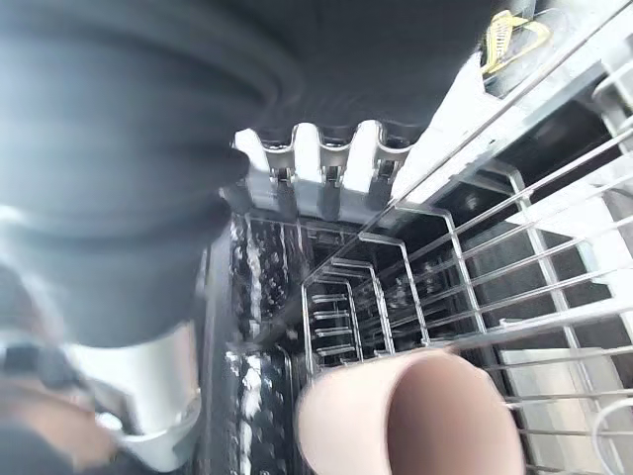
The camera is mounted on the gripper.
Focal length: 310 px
Taking 5 cm as the threshold, is the point at x=222, y=142 beyond it from the camera?
A: No
B: Yes
B
depth of the point at x=193, y=389
A: 10.4 cm
B: 6.6 cm
C: 4.3 cm
D: 16.2 cm
D
Work out how far the point at x=209, y=150 is from the camera's viewpoint.
A: 2.5 cm
B: 4.0 cm
C: 10.8 cm
D: 6.6 cm
D
Farther one, the point at x=551, y=67 or the point at x=149, y=354?
A: the point at x=551, y=67
B: the point at x=149, y=354
A
What is the distance between the camera and the point at x=208, y=233?
A: 4.1 cm
B: 8.4 cm
B
